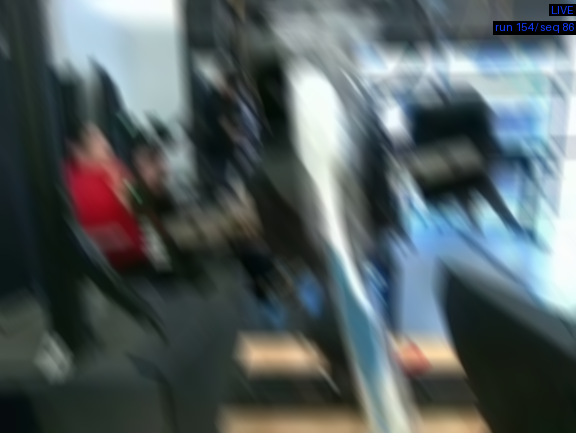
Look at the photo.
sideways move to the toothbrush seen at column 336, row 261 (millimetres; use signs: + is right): -3
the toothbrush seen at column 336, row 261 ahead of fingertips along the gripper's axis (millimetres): 31
